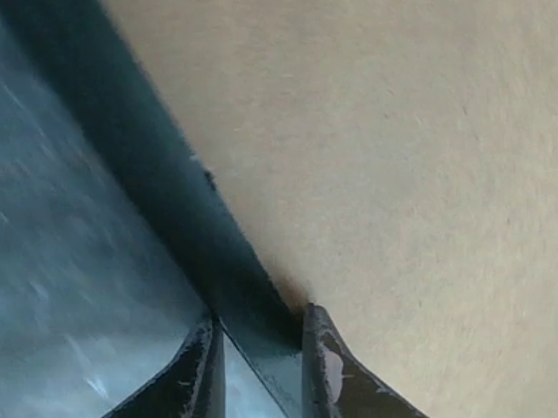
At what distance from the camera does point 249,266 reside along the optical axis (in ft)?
0.480

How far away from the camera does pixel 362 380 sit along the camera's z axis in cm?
9.7

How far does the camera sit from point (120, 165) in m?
0.126

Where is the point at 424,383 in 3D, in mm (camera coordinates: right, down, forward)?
(43, 52, 181)

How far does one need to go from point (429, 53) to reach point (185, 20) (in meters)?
0.056

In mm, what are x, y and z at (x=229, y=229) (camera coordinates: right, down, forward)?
(-11, 5, 140)

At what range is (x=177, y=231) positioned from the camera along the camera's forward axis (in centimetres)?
13.6

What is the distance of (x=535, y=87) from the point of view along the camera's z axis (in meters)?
0.160

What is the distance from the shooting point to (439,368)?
0.599 feet

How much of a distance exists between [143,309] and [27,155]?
44 mm

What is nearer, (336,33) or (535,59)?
(336,33)

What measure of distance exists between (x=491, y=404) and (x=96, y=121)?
158mm

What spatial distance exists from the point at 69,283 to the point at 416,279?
0.090 meters

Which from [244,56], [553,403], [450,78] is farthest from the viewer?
[553,403]

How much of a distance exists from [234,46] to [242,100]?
1.1 centimetres

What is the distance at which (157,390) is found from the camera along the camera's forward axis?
3.57 inches

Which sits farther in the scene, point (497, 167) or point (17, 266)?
point (497, 167)

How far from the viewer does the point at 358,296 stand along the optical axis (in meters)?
0.161

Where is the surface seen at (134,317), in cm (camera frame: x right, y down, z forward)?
(-3.4, 2.6, 14.2)

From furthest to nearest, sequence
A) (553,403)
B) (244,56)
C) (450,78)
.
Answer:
1. (553,403)
2. (450,78)
3. (244,56)

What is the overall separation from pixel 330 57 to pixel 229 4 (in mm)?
25

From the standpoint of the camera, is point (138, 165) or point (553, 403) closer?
point (138, 165)

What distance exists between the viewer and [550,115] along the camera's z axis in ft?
0.548
